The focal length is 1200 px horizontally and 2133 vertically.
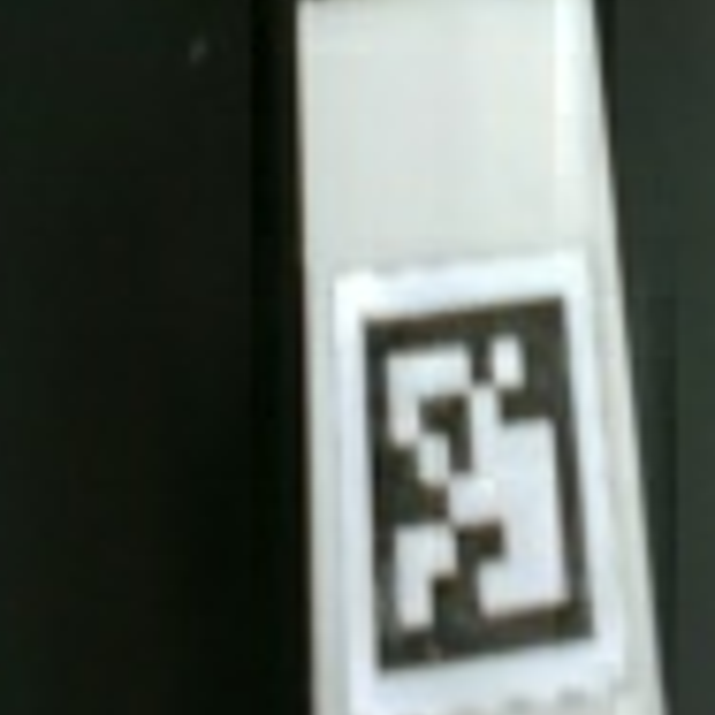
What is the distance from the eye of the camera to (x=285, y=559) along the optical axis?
139 mm

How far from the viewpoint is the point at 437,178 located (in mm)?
116

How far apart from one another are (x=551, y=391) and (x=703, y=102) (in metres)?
0.06

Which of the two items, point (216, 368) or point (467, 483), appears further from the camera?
point (216, 368)

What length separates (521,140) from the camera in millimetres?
117

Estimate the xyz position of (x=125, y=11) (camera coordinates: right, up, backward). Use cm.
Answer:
(-2.9, 2.5, -15.7)

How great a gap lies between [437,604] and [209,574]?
0.04 meters

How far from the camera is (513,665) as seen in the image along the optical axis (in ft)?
0.34

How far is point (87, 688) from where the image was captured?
135 millimetres

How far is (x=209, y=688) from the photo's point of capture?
0.443 feet

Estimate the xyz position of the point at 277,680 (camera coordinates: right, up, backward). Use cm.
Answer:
(-0.9, -2.0, -13.5)

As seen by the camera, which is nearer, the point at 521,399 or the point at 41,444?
the point at 521,399

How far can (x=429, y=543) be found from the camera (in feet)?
0.35

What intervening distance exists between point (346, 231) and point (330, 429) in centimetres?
1.2

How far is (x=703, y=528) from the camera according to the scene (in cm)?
13.9

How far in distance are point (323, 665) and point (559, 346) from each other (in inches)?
1.09
